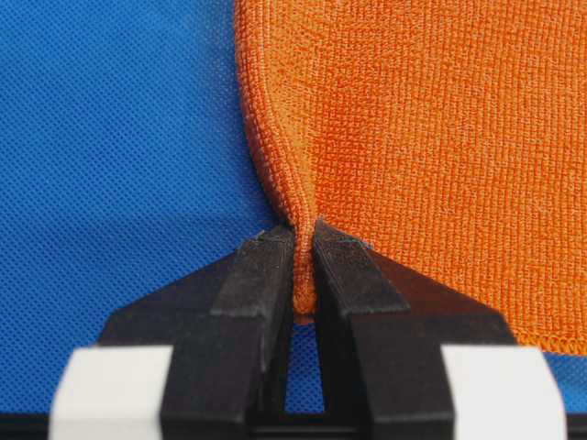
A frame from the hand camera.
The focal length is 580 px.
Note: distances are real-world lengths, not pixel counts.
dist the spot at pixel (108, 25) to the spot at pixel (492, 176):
11.5 centimeters
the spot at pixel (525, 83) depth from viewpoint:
16.9 centimeters
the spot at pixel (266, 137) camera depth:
15.9 centimeters
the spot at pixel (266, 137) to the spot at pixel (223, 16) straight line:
3.4 centimeters
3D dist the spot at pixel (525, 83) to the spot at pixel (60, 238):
13.6 centimeters
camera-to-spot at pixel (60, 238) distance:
15.0 centimeters
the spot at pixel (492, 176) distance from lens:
16.7 centimeters
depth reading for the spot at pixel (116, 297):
15.2 centimeters
